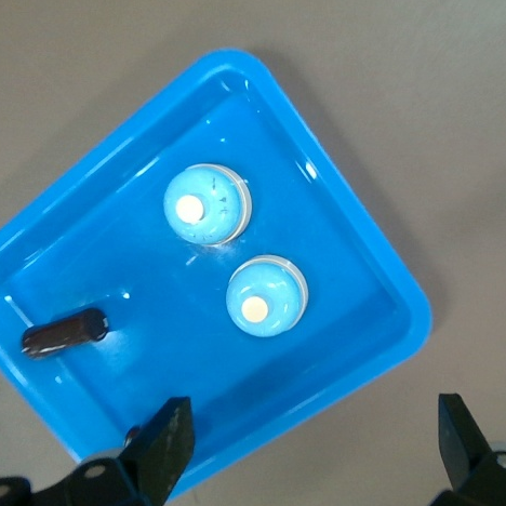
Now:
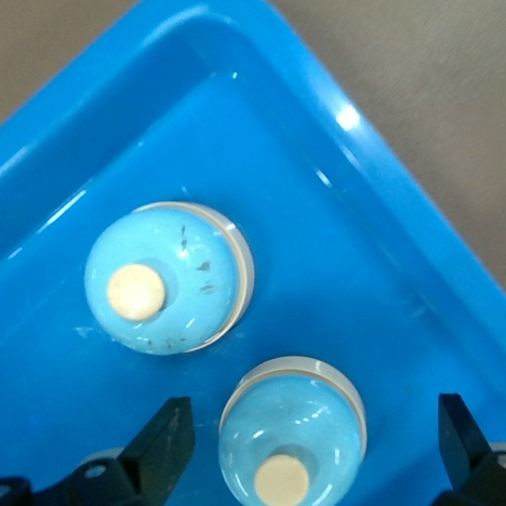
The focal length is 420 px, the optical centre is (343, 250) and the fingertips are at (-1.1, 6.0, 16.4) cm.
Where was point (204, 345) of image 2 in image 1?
[222, 242]
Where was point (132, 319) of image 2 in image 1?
[186, 223]
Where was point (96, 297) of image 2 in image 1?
[169, 210]
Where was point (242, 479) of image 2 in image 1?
[236, 308]
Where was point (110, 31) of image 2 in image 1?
[182, 76]
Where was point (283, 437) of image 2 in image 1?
[259, 290]
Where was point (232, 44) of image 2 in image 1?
[244, 83]
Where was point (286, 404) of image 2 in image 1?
[262, 275]
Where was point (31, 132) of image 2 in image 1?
[140, 125]
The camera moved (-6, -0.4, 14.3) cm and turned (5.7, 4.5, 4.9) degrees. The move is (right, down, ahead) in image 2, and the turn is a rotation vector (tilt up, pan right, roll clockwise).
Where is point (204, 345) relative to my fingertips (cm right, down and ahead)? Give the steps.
Same point in image 1: (222, 242)
Lens distortion: small
Without the rotation = (222, 242) rotated by (-5.7, -4.5, -4.9) degrees = (186, 296)
Parallax in y = 296 - 345 = -49 px
Pixels from centre = 296 - 250 = 46 px
Depth = (focal length * move down - pixels from centre * move ahead) / parallax = (420 * (-0.4) - 46 * 14.3) / (-49) = (-168 - 657.8) / (-49) = -825.8 / (-49) = 16.9 cm
Right of the camera = (x - centre x) * depth / focal length = (204 - 343) * 16.9 / 420 = -5.6 cm
Down from the camera = (y - centre y) * depth / focal length = (345 - 250) * 16.9 / 420 = 3.8 cm
Offset = (right, down, depth) - fingertips = (-5.6, 3.8, 16.9) - (-1.1, 6.0, 16.4) = (-4.5, -2.2, 0.5) cm
Between the fingers? no
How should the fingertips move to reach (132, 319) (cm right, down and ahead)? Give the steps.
Same point in image 1: (186, 223)
Lens distortion: small
Without the rotation = (186, 223) rotated by (-5.7, -4.5, -4.9) degrees = (147, 280)
Parallax in y = 280 - 319 = -39 px
Pixels from centre = 280 - 250 = 30 px
Depth = (focal length * move down - pixels from centre * move ahead) / parallax = (420 * (-0.4) - 30 * 14.3) / (-39) = (-168 - 429) / (-39) = -597 / (-39) = 15.3 cm
Right of the camera = (x - centre x) * depth / focal length = (132 - 343) * 15.3 / 420 = -7.7 cm
Down from the camera = (y - centre y) * depth / focal length = (319 - 250) * 15.3 / 420 = 2.5 cm
Offset = (right, down, depth) - fingertips = (-7.7, 2.5, 15.3) - (-1.1, 6.0, 16.4) = (-6.6, -3.5, -1.1) cm
Between the fingers? no
